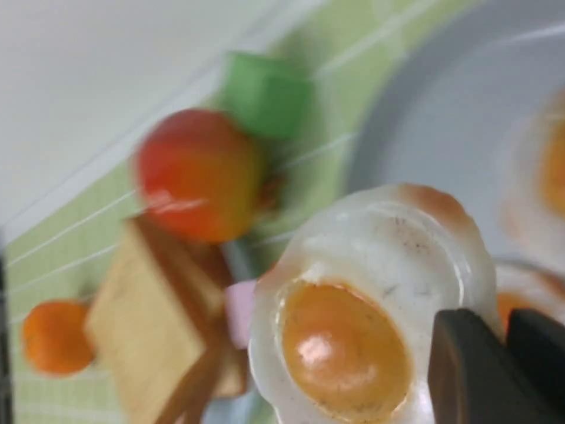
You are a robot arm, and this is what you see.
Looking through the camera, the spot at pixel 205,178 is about 270 millimeters away.
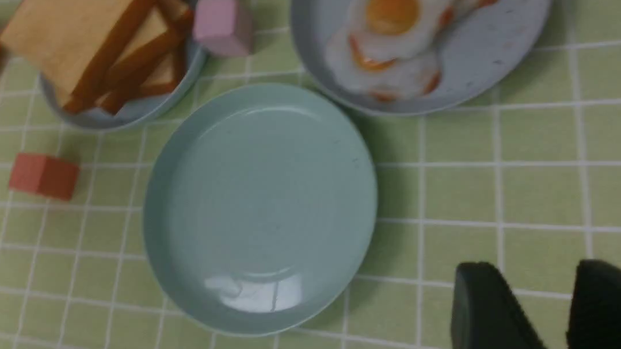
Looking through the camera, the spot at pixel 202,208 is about 404 millimeters away.
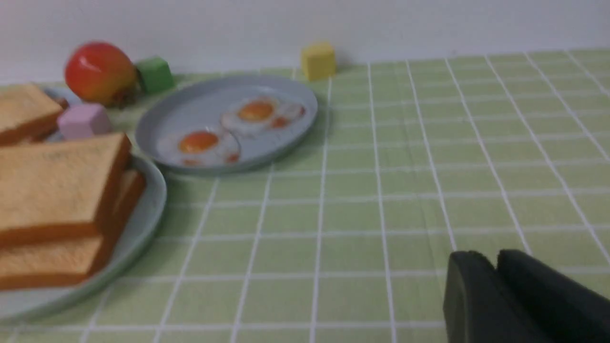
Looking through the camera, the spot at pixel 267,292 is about 284 millimeters away.
